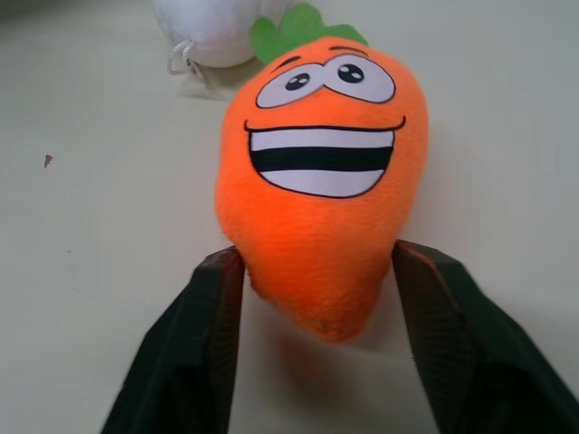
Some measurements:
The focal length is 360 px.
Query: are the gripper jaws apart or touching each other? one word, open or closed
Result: Open
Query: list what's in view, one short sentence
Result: An orange carrot plush, part of a white rounded object with a string, and two dark gripper fingers over a pale surface.
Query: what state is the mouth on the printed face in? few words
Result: wide open, grinning
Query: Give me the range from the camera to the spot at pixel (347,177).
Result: 9.0 cm
